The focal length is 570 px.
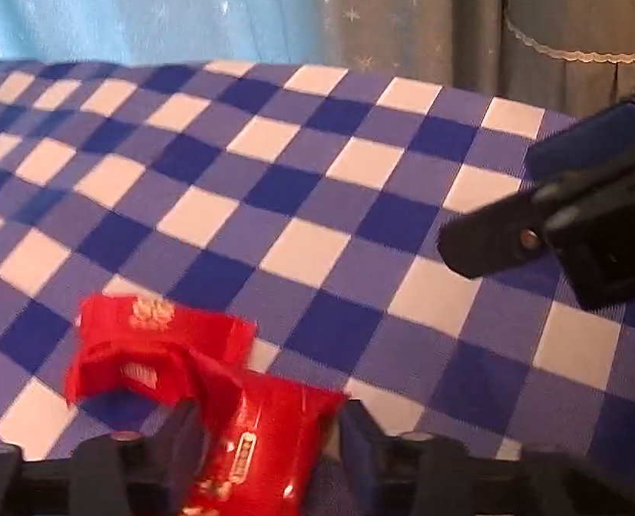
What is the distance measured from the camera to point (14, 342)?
212mm

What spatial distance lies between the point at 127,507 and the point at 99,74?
0.332 metres

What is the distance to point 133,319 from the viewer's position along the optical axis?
0.181 m

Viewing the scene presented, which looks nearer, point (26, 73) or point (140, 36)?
point (26, 73)

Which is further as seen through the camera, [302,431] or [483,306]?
[483,306]

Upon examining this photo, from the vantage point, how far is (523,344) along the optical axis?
18.5 centimetres

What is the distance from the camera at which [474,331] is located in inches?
7.55

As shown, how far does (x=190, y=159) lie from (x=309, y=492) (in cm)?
17.2

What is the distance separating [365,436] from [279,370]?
8.8cm

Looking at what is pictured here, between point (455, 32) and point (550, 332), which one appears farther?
point (455, 32)

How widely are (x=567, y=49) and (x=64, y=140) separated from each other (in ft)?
3.336

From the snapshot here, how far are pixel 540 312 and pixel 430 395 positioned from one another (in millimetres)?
51

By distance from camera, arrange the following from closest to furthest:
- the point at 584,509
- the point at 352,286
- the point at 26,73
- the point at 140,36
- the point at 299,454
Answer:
the point at 584,509, the point at 299,454, the point at 352,286, the point at 26,73, the point at 140,36

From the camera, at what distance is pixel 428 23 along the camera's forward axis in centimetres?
106.0

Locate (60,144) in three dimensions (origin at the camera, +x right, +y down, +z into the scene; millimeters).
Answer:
(-144, -65, 298)

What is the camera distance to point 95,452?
0.291ft

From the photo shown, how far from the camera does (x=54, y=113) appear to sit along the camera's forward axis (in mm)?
322

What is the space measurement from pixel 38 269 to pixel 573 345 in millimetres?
221

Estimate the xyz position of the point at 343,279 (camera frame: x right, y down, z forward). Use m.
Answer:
(0.010, 0.008, 0.214)

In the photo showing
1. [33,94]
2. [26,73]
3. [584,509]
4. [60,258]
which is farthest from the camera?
[26,73]

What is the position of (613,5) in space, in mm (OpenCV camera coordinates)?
(567, -475, 908)

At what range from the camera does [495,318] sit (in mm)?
194

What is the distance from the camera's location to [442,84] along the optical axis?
3.810 feet
